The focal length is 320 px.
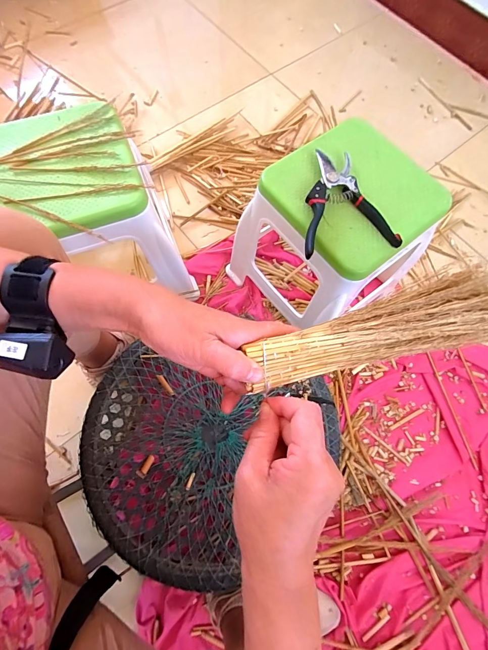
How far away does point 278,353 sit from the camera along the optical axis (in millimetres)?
251

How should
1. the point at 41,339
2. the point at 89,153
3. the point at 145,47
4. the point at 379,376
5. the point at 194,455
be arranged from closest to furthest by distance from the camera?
the point at 41,339, the point at 194,455, the point at 89,153, the point at 379,376, the point at 145,47

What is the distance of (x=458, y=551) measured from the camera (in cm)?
61.4

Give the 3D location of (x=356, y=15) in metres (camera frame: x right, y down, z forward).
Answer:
(0.397, -1.094, 1.129)

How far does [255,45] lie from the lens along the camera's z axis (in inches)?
46.78

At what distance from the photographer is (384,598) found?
58.7cm

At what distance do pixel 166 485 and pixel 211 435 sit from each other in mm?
89

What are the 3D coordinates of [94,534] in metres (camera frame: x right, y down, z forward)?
(-0.293, 0.410, 0.625)

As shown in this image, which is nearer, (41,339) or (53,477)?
(41,339)

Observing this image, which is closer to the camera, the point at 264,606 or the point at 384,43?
the point at 264,606

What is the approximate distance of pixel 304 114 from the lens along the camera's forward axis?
3.207 feet

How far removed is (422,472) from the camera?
0.67 meters

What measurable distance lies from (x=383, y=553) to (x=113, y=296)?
699mm

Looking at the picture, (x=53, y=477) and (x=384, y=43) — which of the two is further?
(x=384, y=43)

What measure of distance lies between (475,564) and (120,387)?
0.73m

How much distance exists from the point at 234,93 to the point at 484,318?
1.07 metres

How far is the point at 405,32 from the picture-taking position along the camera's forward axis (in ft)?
3.66

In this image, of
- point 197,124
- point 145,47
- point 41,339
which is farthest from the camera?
point 145,47

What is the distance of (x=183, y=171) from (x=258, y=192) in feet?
1.57

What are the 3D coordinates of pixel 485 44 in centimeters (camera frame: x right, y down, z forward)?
(79.4, -92.5, 105.3)

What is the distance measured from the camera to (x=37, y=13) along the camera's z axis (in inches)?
43.58

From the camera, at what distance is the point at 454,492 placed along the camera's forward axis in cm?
66.4

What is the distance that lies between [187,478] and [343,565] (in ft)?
1.27
